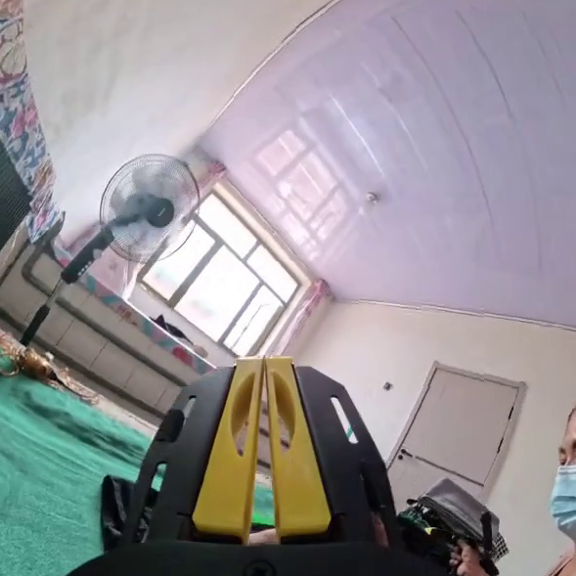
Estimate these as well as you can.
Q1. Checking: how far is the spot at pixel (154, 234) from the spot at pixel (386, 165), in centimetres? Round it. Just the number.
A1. 234

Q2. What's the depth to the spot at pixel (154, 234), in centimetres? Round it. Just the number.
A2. 108

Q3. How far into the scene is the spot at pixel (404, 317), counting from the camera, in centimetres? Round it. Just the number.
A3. 392

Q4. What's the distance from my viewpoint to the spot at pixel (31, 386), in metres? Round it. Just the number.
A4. 0.42

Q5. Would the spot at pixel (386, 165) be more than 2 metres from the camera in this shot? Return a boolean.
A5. True

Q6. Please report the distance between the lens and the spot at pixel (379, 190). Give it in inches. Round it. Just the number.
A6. 112

